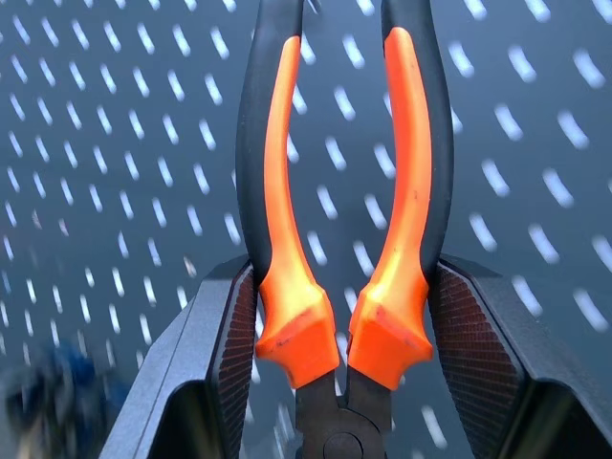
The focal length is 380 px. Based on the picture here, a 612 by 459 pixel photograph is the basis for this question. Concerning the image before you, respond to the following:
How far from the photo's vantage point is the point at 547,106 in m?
0.138

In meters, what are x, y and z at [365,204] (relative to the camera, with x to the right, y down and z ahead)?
(0.027, -0.010, 0.155)

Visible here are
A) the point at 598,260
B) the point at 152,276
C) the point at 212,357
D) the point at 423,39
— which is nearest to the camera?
the point at 212,357

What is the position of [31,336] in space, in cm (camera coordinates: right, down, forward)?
(-14.7, 5.9, 20.2)

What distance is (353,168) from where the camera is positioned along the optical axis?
15.6cm

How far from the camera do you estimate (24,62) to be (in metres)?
0.202

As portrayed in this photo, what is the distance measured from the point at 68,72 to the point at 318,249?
6.31 inches

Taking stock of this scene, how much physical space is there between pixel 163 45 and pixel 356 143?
10.4 cm

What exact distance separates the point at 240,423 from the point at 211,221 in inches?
4.26

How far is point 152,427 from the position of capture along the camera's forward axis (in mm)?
54

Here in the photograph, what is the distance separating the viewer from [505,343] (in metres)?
0.064

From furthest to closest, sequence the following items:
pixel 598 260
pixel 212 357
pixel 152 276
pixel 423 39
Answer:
pixel 152 276 > pixel 598 260 > pixel 423 39 > pixel 212 357

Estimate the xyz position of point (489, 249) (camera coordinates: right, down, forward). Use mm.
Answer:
(73, 8, 144)

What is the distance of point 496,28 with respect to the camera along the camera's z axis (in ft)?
0.465

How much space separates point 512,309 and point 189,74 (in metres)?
0.162

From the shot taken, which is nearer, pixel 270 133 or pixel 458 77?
pixel 270 133

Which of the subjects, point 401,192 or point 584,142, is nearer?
point 401,192

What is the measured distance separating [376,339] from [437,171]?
40 mm

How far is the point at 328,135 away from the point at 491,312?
0.352ft

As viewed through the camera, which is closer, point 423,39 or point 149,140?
point 423,39

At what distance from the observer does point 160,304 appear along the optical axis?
0.585 feet

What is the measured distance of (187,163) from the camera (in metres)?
0.174

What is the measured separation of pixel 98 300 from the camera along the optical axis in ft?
0.617
